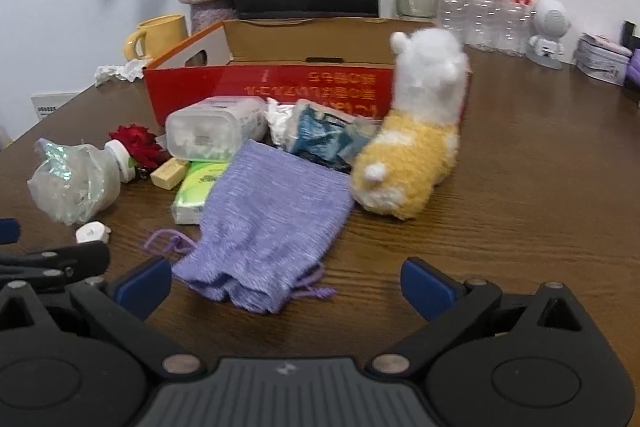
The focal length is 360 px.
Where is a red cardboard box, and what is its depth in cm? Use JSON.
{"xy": [354, 68], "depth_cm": 30.2}
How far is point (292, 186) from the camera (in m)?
0.27
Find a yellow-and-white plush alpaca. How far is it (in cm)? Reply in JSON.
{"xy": [397, 172], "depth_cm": 21.3}
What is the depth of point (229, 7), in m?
0.67
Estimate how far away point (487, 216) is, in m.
0.24
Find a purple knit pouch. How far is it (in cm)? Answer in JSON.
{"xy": [275, 211], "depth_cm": 24.2}
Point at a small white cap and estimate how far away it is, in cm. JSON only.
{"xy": [94, 230], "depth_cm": 24.3}
